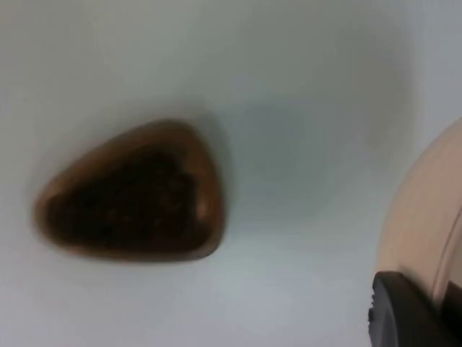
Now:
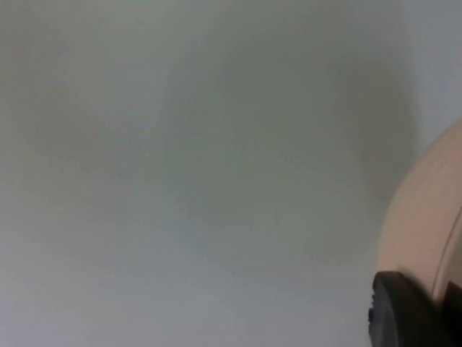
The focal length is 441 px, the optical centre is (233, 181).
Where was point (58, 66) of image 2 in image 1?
out of view
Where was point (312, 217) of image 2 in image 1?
out of view
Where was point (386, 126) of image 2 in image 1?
out of view
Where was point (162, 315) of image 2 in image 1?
out of view
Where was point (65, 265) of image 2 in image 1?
out of view
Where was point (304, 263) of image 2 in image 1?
out of view
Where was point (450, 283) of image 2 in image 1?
on the gripper
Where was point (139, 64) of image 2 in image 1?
out of view
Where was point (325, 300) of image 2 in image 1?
out of view
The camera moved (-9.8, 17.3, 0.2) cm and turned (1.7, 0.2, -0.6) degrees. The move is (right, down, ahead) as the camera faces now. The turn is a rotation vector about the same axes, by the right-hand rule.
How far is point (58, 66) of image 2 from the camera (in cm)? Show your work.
Match in image 1: out of view, so can't triangulate
Estimated depth: about 21.8 cm
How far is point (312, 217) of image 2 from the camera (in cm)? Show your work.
Match in image 1: out of view, so can't triangulate
Estimated depth: about 25.7 cm
